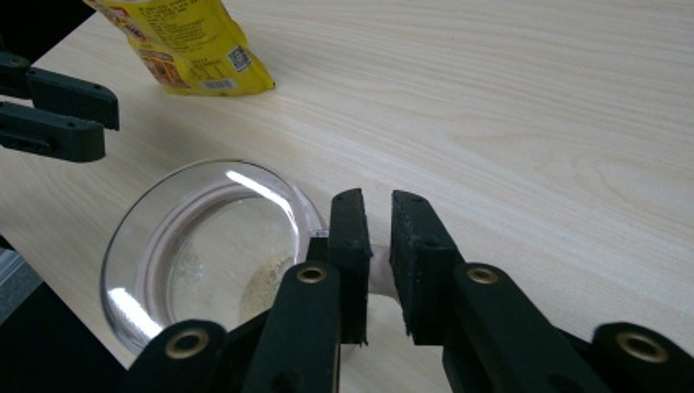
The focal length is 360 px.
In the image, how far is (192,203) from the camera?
148mm

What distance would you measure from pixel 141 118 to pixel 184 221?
9.29 inches

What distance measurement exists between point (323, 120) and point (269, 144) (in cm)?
4.7

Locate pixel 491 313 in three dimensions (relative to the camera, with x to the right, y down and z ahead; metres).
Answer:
(0.025, 0.020, 0.060)

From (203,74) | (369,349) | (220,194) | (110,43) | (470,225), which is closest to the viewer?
(220,194)

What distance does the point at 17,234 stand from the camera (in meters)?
0.30

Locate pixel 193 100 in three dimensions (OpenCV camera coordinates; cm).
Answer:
(-14.2, -8.9, 33.1)

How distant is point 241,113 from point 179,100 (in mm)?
74

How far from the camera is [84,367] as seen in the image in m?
0.25

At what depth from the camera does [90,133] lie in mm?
190

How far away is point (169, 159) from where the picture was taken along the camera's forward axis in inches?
11.86

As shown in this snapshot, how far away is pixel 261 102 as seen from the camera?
12.24 inches

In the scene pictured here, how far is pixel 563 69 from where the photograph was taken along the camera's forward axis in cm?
26.0

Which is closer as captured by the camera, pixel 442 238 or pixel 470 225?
pixel 442 238

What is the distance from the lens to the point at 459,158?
24.3cm

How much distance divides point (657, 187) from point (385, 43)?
0.22 m

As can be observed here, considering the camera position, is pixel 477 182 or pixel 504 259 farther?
pixel 477 182

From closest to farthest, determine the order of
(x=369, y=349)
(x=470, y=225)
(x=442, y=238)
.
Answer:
(x=442, y=238) → (x=369, y=349) → (x=470, y=225)

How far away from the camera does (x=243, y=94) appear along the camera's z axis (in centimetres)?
31.6

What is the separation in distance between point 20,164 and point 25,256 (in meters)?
0.11

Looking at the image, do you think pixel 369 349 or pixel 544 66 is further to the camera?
pixel 544 66

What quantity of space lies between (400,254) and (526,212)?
16.0 cm

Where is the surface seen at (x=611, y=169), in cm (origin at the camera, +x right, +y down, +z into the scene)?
(16.3, -1.6, 21.7)
